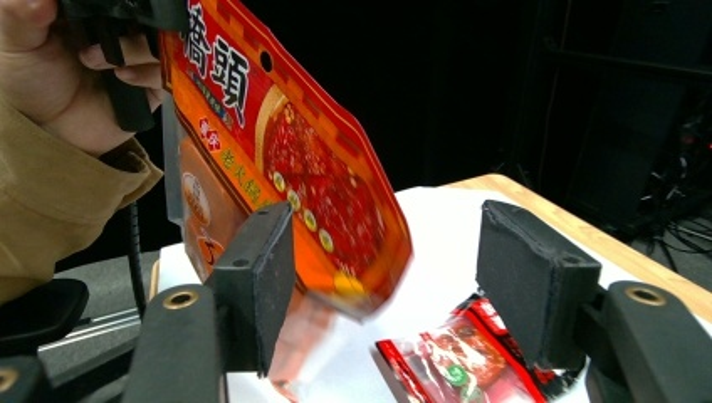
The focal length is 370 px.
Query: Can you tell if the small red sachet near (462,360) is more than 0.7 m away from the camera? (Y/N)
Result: N
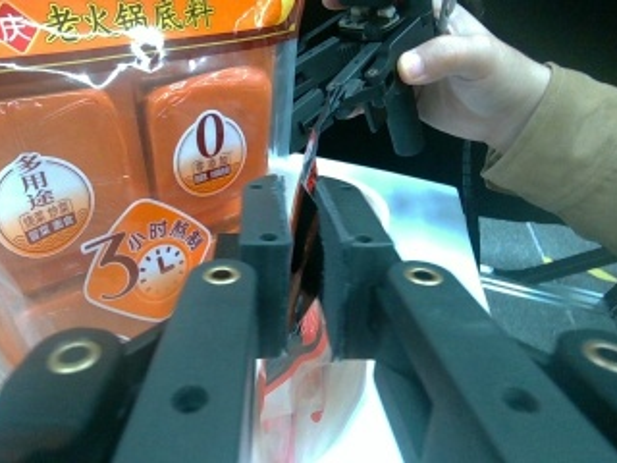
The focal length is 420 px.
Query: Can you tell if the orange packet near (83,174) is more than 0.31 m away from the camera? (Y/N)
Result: N
